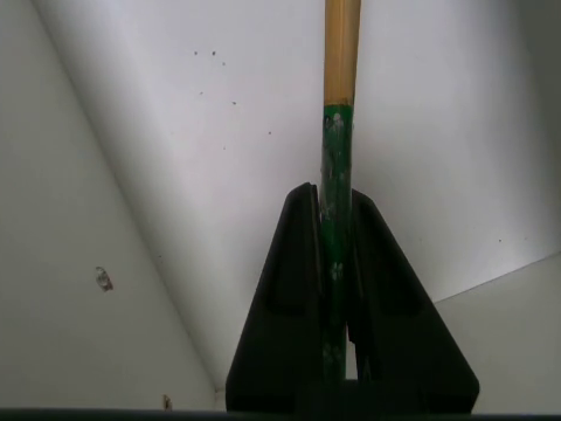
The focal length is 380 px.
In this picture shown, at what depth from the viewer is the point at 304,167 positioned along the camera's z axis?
22.0 centimetres

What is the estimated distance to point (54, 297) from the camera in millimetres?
131

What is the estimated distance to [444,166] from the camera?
0.224 m

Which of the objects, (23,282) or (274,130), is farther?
(274,130)

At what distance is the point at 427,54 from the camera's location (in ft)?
0.705

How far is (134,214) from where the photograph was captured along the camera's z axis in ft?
0.721

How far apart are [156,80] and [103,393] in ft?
0.504

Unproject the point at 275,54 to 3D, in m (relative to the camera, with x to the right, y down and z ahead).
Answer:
(-0.003, -0.087, 0.212)

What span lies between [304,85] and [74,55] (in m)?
0.123

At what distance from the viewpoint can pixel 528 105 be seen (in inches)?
8.66

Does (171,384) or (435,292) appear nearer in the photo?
(171,384)

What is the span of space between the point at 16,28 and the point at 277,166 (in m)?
0.136

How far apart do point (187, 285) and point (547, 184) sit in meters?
0.228

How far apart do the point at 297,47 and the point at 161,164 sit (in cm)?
10.0

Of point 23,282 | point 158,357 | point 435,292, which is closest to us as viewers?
point 23,282

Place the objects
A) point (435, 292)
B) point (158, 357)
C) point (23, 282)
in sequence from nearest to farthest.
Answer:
point (23, 282)
point (158, 357)
point (435, 292)

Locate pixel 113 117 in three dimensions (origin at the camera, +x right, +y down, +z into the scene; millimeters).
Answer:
(-90, -51, 212)

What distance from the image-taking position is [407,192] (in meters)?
0.225

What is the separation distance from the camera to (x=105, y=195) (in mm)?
197

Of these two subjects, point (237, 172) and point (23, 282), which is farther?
point (237, 172)

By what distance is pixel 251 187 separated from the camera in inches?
8.70

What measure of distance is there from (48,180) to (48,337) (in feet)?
0.210

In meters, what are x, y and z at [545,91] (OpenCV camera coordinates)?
(0.159, -0.071, 0.219)
